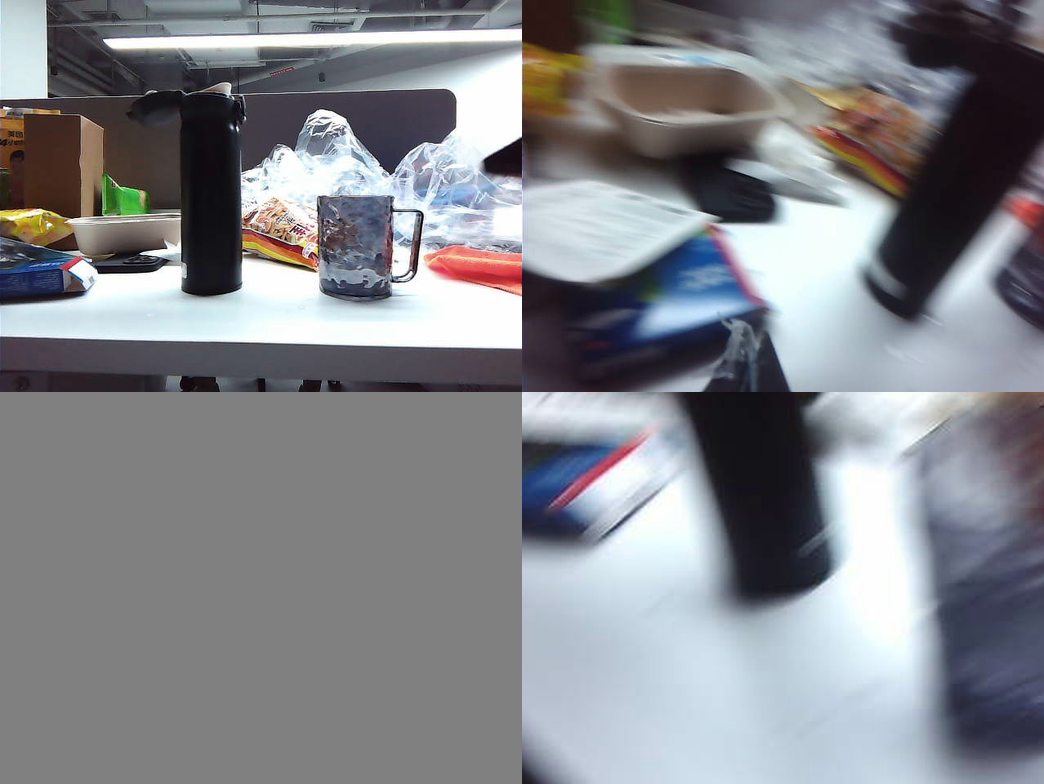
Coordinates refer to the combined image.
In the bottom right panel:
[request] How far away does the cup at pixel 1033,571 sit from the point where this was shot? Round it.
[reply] 8 inches
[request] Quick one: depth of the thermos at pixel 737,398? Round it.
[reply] 12 inches
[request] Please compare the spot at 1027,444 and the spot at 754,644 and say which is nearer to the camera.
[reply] the spot at 1027,444
